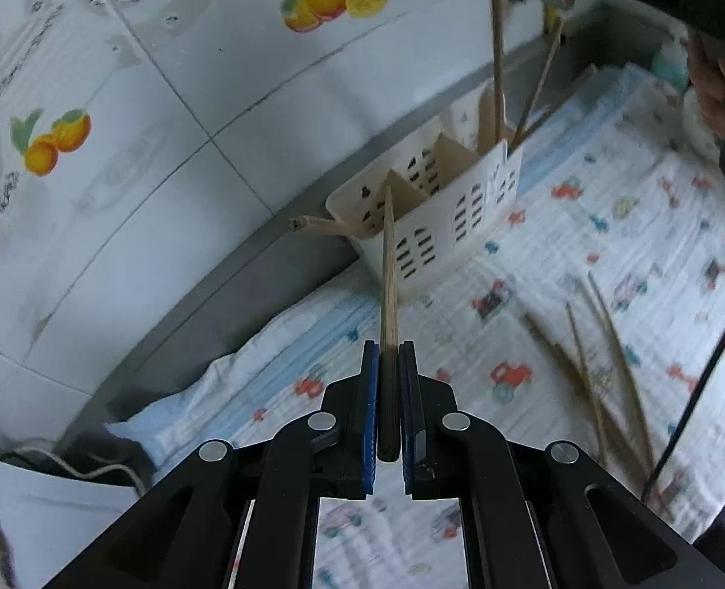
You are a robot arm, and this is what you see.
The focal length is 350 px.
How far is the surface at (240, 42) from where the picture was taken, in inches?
7.9

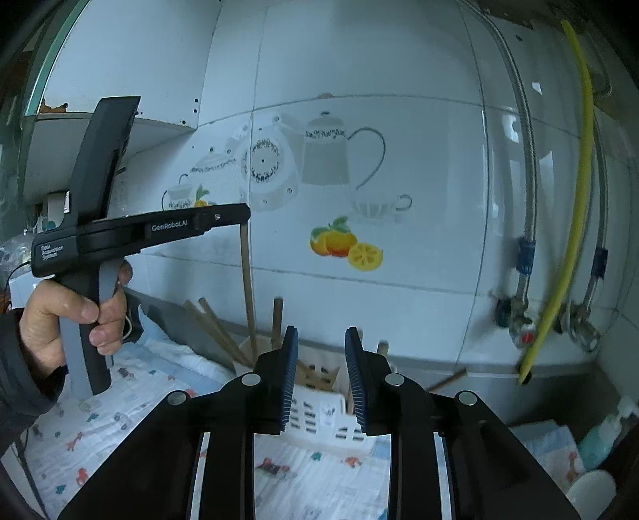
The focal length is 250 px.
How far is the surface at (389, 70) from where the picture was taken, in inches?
9.2

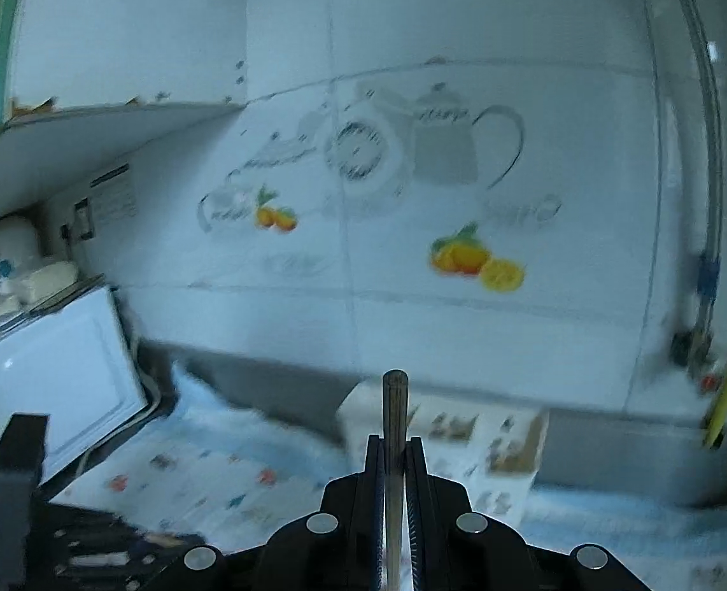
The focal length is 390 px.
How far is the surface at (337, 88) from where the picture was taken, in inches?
15.3

